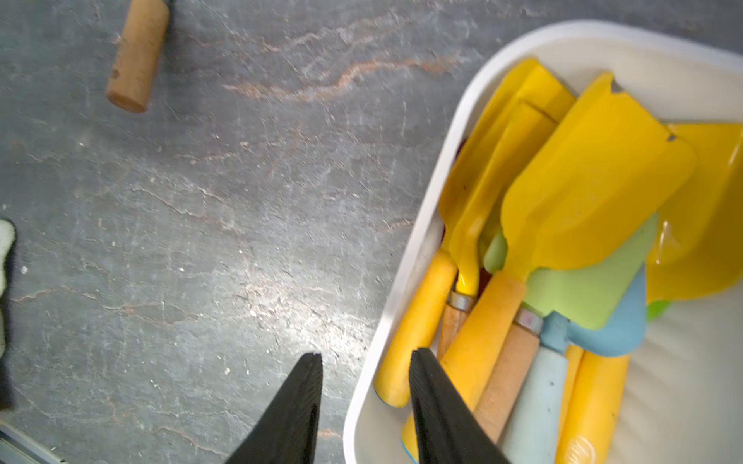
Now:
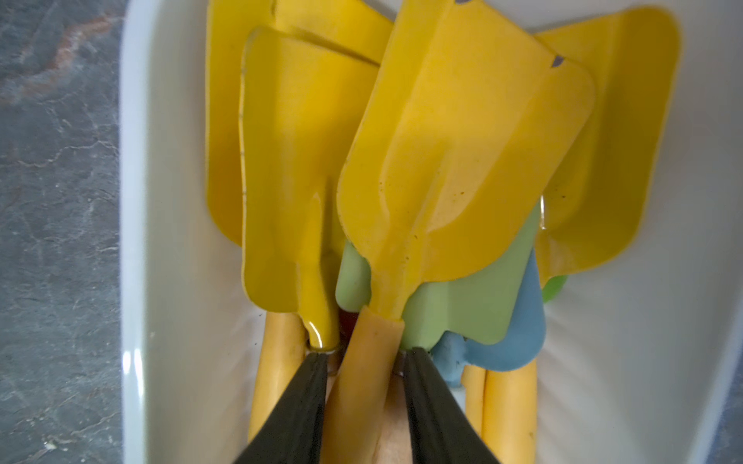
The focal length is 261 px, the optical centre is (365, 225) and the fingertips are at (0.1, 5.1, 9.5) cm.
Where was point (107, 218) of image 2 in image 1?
[335, 179]
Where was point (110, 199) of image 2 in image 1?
[341, 167]
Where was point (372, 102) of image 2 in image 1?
[547, 144]
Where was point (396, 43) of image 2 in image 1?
[572, 111]
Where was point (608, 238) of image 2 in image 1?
[711, 279]
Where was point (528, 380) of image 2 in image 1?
[619, 369]
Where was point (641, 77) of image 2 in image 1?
out of view
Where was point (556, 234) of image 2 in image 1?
[667, 268]
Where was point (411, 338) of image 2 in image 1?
[530, 302]
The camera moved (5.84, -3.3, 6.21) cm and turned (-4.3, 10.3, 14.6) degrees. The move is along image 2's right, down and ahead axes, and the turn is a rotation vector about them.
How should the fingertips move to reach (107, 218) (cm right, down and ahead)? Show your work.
Same point in image 1: (335, 179)
Lens distortion: small
Without the rotation = (335, 179) rotated by (4.3, -10.3, -14.6) degrees = (271, 172)
Disparity in x = 271 − 107 = 164 px
Pixels from centre = 271 − 365 = -94 px
Depth = (focal length × move right − pixels from centre × move ahead) ÷ disparity = (261 × 5.84 − (-94) × 6.21) ÷ 164 = (1524.24 − (-583.74)) ÷ 164 = 2107.98 ÷ 164 = 12.9 cm
Right of the camera = (x − centre x) × depth ÷ focal length = (107 − 365) × 12.9 ÷ 261 = -12.8 cm
Down from the camera = (y − centre y) × depth ÷ focal length = (218 − 225) × 12.9 ÷ 261 = -0.3 cm
From the fingertips = (right, down, depth) − fingertips = (-12.8, -0.3, 12.9) − (0.1, 5.1, 9.5) = (-12.9, -5.4, 3.4) cm
Between the fingers? no
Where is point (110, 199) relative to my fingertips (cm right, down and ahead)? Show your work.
Same point in image 1: (341, 167)
Lens distortion: small
Without the rotation = (341, 167) rotated by (4.3, -10.3, -14.6) degrees = (274, 158)
Disparity in x = 274 − 110 = 164 px
Pixels from centre = 274 − 365 = -91 px
Depth = (focal length × move right − pixels from centre × move ahead) ÷ disparity = (261 × 5.84 − (-91) × 6.21) ÷ 164 = (1524.24 − (-565.11)) ÷ 164 = 2089.35 ÷ 164 = 12.7 cm
Right of the camera = (x − centre x) × depth ÷ focal length = (110 − 365) × 12.7 ÷ 261 = -12.4 cm
Down from the camera = (y − centre y) × depth ÷ focal length = (199 − 225) × 12.7 ÷ 261 = -1.3 cm
From the fingertips = (right, down, depth) − fingertips = (-12.4, -1.3, 12.7) − (0.1, 5.1, 9.5) = (-12.5, -6.4, 3.2) cm
Between the fingers? no
